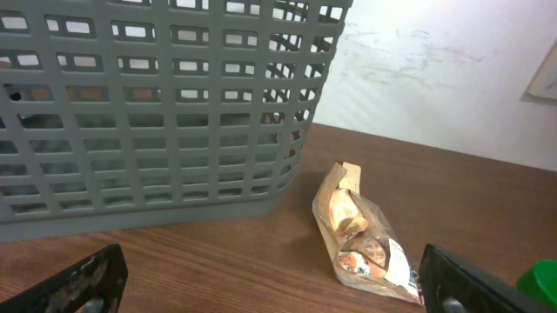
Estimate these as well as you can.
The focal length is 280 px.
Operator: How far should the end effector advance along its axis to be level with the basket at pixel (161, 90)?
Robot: 5.6 inches
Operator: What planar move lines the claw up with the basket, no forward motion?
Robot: left by 3.4 inches, then up by 1.1 inches
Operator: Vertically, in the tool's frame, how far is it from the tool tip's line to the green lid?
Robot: down by 4.3 inches
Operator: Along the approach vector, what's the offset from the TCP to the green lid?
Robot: 3.4 inches
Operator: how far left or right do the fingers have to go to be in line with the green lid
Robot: right by 7.9 inches
